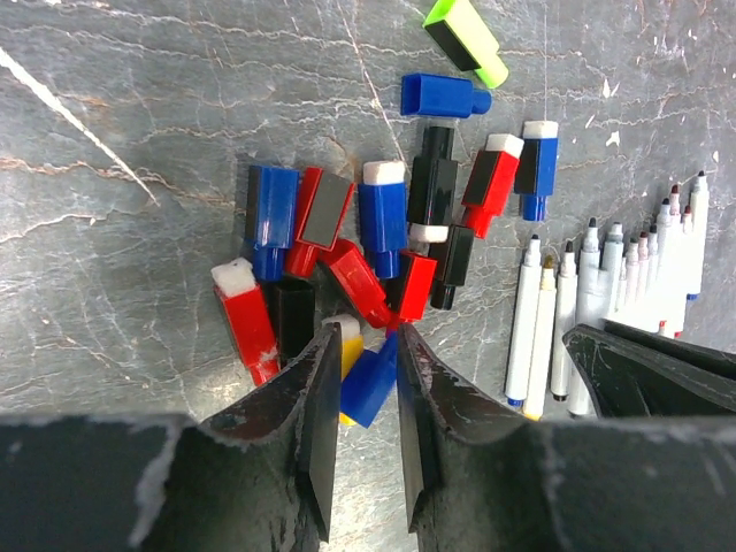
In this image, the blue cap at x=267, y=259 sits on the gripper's left.
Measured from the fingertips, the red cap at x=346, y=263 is 2.4 cm away.
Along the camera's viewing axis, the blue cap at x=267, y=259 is 13.4 cm out.
